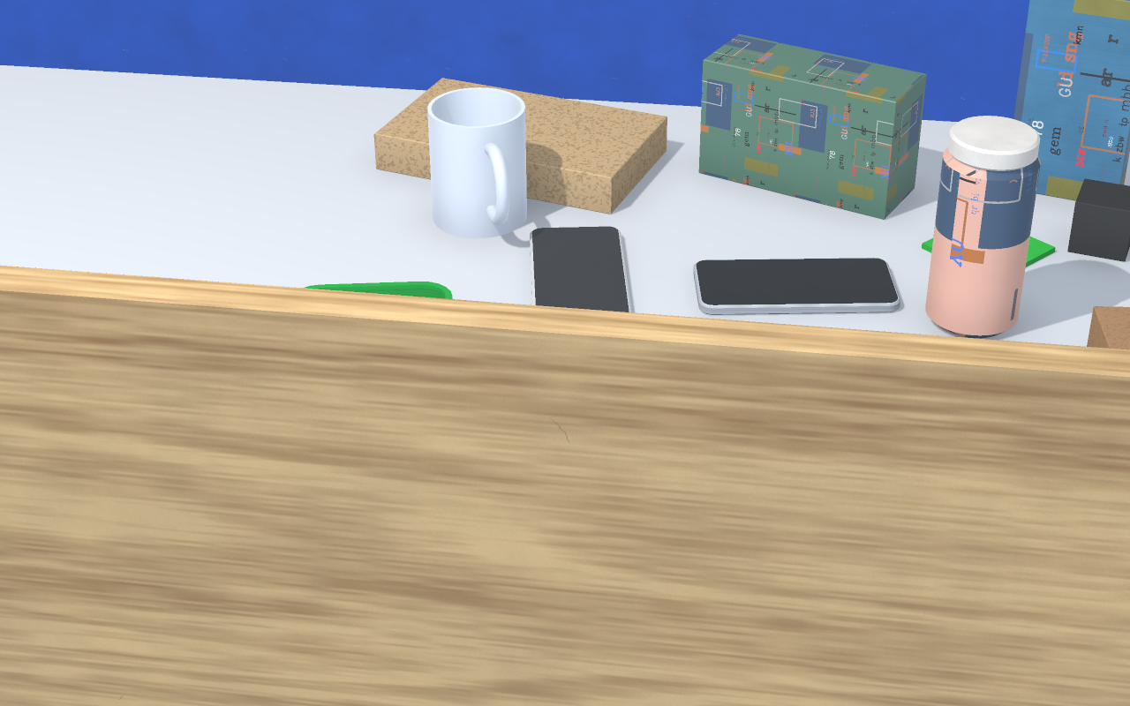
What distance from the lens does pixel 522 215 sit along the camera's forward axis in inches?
57.36

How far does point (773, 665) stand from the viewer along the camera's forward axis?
0.791 meters

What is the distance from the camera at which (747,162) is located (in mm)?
1508

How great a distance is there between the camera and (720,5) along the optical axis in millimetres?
1761

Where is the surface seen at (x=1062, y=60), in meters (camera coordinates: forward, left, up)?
(1.438, -0.391, 0.230)

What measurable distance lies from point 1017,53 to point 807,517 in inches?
43.51

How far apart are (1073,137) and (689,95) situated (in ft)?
1.504

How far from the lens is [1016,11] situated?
172.0cm

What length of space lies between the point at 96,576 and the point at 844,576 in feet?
1.096

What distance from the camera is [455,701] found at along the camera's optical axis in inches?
32.73

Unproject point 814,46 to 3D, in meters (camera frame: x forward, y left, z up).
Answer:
(1.768, -0.241, 0.297)

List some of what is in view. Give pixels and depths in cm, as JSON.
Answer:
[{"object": "jar", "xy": [983, 226], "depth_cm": 125.7}, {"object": "phone", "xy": [794, 286], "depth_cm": 135.9}]

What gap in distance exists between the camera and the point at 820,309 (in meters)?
1.337

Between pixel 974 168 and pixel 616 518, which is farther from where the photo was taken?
pixel 974 168

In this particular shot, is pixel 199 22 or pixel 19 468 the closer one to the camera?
pixel 19 468

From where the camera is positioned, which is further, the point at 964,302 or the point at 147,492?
the point at 964,302

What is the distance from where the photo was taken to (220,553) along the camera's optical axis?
807 millimetres

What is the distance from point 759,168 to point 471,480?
793mm
